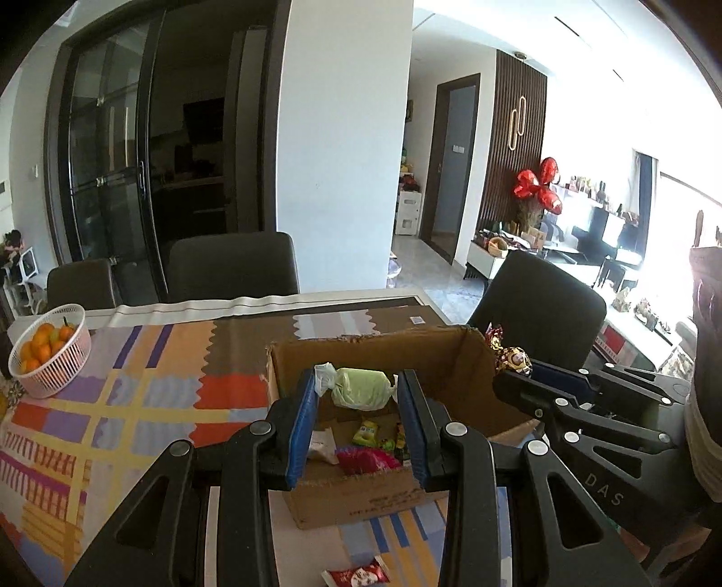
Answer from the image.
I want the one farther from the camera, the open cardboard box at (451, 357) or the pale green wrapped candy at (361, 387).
open cardboard box

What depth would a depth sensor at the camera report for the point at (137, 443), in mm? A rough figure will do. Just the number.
265

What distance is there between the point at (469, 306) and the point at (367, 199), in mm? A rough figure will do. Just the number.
1362

